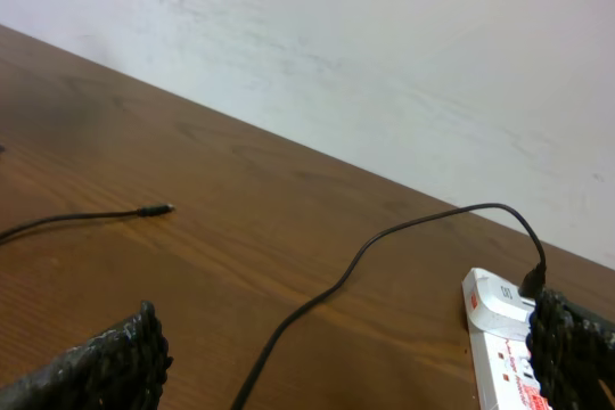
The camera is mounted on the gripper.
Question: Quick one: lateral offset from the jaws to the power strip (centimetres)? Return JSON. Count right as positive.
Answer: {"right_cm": 14.0}

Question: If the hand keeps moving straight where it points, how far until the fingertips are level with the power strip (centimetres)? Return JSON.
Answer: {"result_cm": 18.3}

